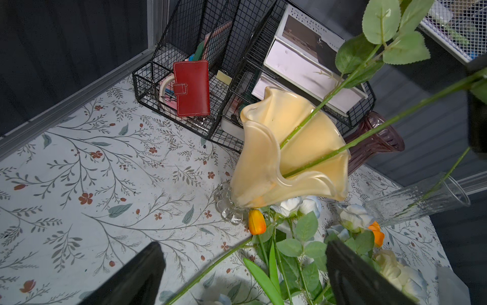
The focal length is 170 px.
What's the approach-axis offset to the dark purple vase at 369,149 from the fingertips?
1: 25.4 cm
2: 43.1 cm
1
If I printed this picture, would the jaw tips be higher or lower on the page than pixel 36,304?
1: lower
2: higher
2
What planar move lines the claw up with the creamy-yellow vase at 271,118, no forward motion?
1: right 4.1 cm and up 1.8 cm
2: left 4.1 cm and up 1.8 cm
1
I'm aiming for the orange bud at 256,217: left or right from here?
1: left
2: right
2
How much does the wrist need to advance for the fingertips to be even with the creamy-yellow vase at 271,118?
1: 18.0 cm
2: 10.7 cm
1
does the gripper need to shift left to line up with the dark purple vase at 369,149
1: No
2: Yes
1
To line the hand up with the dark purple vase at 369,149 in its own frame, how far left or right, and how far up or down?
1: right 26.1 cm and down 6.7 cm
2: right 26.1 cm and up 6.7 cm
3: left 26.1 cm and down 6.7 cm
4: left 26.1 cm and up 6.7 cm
1
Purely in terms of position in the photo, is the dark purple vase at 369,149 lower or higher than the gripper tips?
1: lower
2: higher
2
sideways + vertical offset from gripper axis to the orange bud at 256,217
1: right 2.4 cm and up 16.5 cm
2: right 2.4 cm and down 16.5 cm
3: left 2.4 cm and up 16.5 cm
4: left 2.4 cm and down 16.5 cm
2
